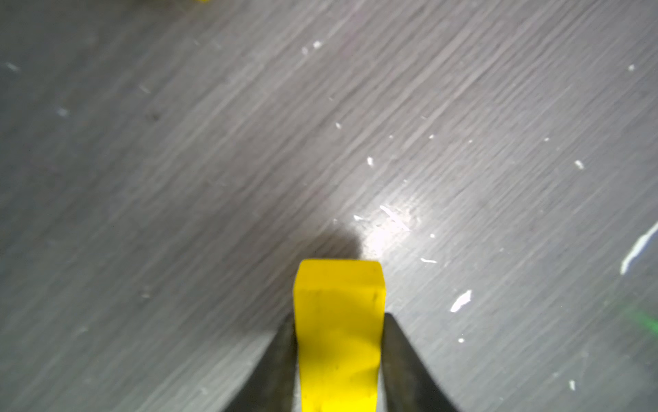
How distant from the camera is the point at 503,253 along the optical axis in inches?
4.25

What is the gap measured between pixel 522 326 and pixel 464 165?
0.307ft

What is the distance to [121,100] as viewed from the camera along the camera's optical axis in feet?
0.220

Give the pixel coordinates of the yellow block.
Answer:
(340, 321)

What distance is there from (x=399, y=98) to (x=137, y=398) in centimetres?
14.5

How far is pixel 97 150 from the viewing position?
0.225ft

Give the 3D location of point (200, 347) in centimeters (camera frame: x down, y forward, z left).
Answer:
(5.4, 8.9, 5.2)

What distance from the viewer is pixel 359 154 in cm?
8.4

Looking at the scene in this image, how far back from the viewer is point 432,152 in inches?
3.53

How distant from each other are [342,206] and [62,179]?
8.7cm

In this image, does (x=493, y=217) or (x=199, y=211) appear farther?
(x=493, y=217)

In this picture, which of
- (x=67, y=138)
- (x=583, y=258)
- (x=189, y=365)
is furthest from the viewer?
(x=583, y=258)

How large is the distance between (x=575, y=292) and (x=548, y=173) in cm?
7.0

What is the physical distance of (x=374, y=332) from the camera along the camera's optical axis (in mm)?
76

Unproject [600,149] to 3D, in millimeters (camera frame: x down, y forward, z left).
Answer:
(-21, 105, -122)

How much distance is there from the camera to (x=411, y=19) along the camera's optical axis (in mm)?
78

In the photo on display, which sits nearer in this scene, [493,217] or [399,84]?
[399,84]

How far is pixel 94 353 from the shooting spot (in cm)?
8.1
